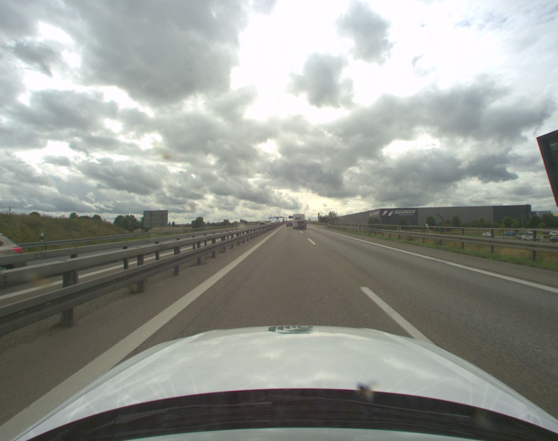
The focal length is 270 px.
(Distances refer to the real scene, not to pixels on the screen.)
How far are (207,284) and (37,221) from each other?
42.1 m

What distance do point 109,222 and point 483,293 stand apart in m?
60.5

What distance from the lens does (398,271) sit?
8023 millimetres

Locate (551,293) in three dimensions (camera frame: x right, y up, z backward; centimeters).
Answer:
(545, -144, -533)

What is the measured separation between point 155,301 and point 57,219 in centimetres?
4657

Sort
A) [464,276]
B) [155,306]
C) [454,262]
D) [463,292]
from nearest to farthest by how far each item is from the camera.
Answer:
1. [155,306]
2. [463,292]
3. [464,276]
4. [454,262]

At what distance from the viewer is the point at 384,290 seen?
5813 millimetres

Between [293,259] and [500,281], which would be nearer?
[500,281]

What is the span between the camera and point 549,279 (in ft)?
21.7

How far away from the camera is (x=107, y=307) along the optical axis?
17.1 ft

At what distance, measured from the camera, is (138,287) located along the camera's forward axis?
6.20 m

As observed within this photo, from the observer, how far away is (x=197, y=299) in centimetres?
565

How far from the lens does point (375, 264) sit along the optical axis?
9397 mm

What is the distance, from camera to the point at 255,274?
801cm

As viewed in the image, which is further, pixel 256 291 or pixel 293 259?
pixel 293 259

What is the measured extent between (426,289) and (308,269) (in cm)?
361

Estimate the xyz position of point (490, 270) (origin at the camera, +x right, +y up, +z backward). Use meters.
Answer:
(6.33, -1.46, -8.02)

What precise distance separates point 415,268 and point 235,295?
577cm

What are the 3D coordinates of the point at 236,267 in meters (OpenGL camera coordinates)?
(-1.43, -1.57, -9.42)

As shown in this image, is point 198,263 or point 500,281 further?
point 198,263

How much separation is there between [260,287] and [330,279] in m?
1.86

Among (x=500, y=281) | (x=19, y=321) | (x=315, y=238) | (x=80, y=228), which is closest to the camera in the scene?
(x=19, y=321)

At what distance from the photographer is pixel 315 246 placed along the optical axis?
1615cm
